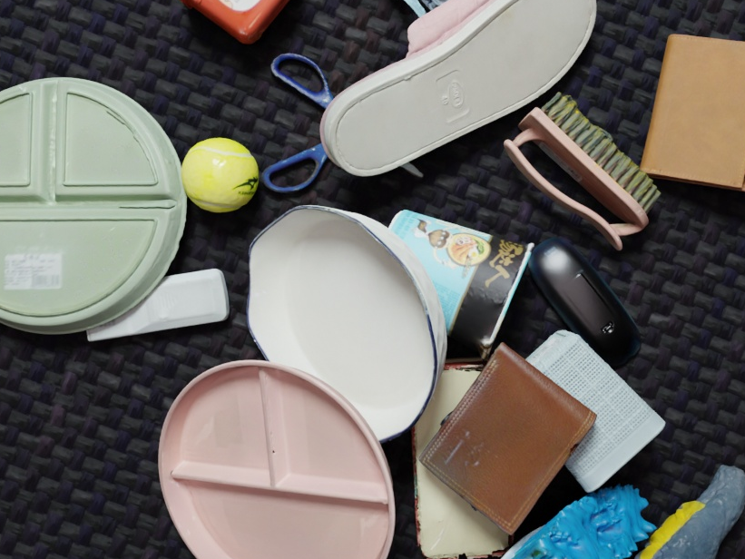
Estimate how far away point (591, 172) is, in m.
0.711
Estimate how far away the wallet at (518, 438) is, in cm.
68.2
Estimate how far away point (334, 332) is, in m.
0.672
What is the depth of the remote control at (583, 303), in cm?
76.4
